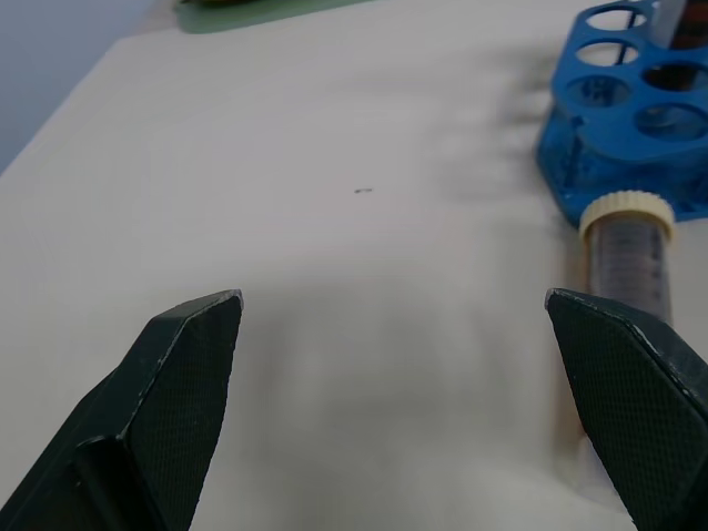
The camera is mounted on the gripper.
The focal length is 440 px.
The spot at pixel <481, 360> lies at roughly 16 centimetres from the camera.
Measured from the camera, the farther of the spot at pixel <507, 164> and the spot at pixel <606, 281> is the spot at pixel <507, 164>.
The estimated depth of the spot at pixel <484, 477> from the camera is 14 centimetres.
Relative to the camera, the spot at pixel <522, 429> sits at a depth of 14 centimetres.
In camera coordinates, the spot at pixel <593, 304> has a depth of 8 centimetres.
